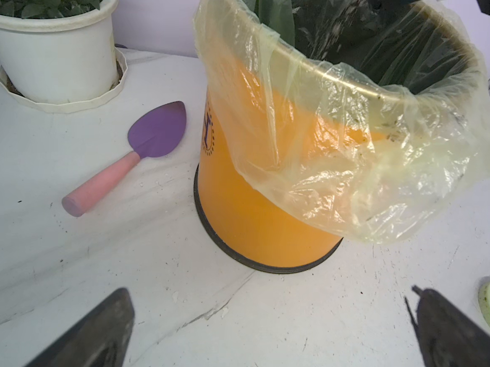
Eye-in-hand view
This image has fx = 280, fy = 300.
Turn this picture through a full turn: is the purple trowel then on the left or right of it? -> Left.
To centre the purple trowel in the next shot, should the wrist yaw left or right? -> Left.
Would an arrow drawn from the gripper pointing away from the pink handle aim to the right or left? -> Right.
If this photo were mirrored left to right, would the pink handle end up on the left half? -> No.
